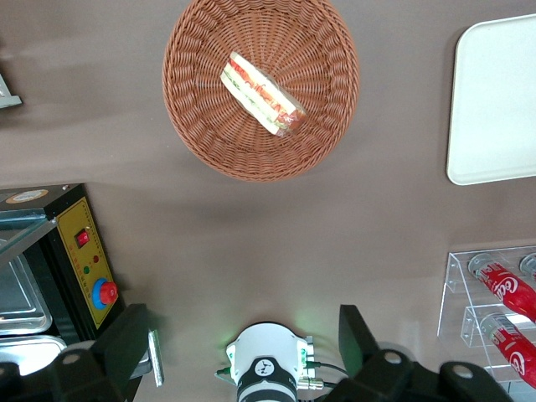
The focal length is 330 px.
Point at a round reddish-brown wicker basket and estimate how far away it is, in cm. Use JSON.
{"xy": [208, 141], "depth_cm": 54.0}
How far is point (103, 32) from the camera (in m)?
0.501
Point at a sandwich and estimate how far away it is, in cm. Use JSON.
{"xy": [260, 95], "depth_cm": 44.5}
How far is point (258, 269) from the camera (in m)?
0.676
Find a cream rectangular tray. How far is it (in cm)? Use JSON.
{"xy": [494, 100], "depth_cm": 54.4}
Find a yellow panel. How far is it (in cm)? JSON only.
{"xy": [85, 260], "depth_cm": 57.4}
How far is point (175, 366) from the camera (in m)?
0.788
